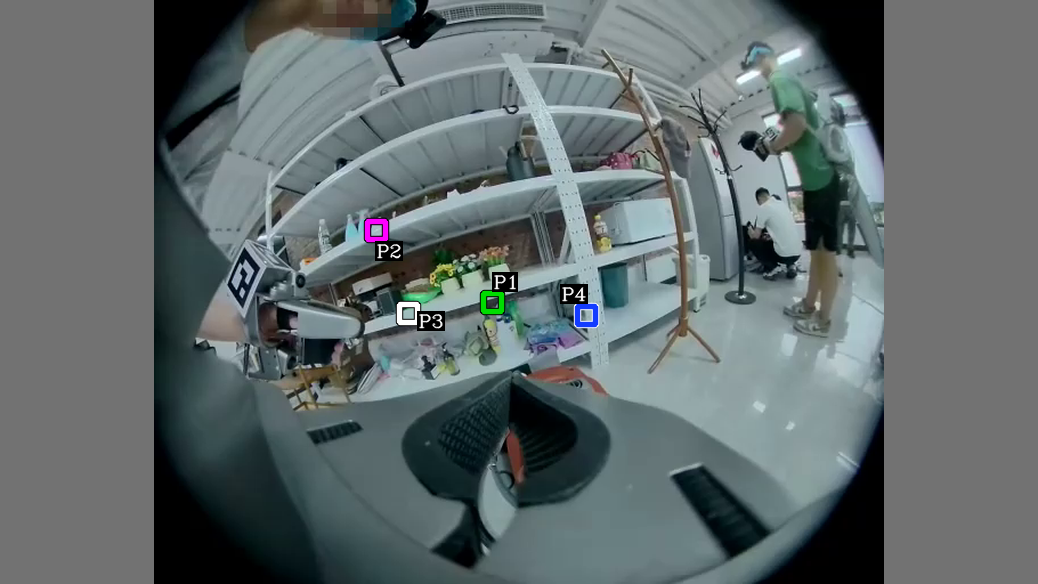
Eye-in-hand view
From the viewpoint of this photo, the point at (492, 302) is 56.4 inches away.
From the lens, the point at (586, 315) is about 32.4 inches away.
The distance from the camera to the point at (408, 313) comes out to 28.5 inches.
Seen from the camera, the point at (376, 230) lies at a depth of 25.2 inches.
